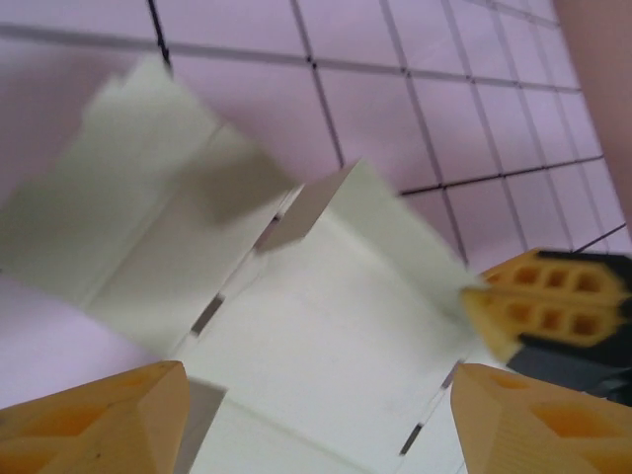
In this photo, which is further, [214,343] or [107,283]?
[214,343]

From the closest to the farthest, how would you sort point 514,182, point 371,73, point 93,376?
point 93,376 → point 371,73 → point 514,182

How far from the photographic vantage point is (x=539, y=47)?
1.654ft

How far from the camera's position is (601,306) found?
6.26 inches

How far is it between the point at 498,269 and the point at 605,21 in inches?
23.74

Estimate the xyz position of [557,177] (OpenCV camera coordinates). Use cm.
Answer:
(28.2, -7.2, 44.9)

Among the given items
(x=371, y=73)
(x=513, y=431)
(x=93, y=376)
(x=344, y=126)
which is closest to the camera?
(x=513, y=431)

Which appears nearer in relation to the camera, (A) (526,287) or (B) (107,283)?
(B) (107,283)

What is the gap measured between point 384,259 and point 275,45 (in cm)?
15.4

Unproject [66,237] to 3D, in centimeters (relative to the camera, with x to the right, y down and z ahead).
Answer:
(-9.6, -0.1, 15.0)

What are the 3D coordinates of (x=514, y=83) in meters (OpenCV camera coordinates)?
(0.227, -0.176, 0.437)

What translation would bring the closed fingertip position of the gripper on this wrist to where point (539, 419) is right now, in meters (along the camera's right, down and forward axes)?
(0.037, -0.003, -0.027)

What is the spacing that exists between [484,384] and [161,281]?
0.133 meters

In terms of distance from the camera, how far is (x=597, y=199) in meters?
0.506

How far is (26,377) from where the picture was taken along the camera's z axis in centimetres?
14.4

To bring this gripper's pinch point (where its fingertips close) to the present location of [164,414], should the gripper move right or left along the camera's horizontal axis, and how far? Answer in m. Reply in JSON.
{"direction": "left", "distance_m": 0.033}

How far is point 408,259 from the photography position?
19.1 centimetres

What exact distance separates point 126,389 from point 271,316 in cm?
11.1

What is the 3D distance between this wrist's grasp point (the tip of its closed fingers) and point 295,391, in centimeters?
11.1

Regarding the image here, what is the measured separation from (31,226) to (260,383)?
119 mm

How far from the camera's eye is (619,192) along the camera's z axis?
56.7 centimetres

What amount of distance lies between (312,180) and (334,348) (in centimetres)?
10.2

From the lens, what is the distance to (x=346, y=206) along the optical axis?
0.173m

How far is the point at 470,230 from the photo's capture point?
0.326 metres

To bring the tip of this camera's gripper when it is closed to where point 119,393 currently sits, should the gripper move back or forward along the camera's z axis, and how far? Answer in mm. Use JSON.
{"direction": "back", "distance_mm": 20}

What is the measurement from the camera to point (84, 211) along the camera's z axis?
151mm

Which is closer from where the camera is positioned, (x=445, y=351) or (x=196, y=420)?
(x=196, y=420)
